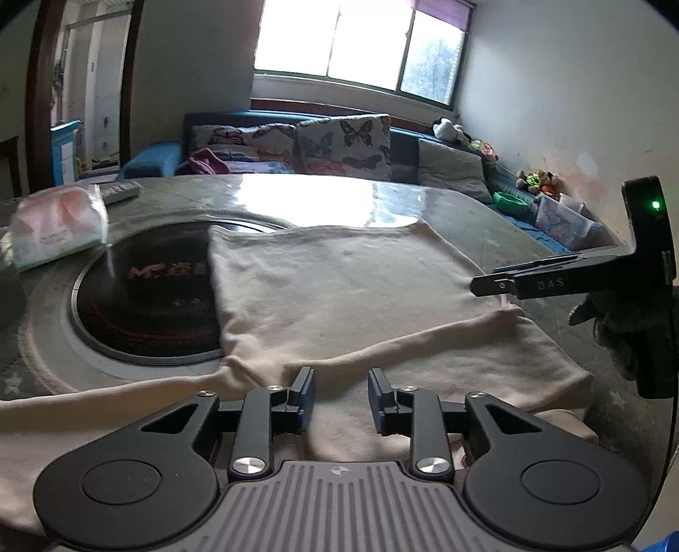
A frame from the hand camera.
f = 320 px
| dist the spot at [253, 193] to the spot at [220, 287] (cm) | 27.6 |
| the spot at [253, 193] depth (cm) | 47.1 |
| more distant: the spot at [542, 276] or the spot at [318, 131] | spot at [318, 131] |
